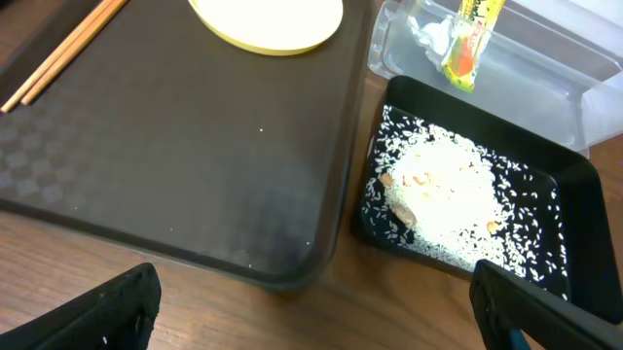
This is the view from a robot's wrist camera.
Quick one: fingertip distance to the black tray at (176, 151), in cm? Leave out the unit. 22.4
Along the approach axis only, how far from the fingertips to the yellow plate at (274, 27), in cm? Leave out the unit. 32.7
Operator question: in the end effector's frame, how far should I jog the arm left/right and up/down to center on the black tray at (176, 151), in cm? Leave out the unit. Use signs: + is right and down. -11.8, 2.7
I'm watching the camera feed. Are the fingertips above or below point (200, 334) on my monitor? above
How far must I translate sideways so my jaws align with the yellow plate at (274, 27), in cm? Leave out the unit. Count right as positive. -4.2
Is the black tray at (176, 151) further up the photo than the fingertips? yes
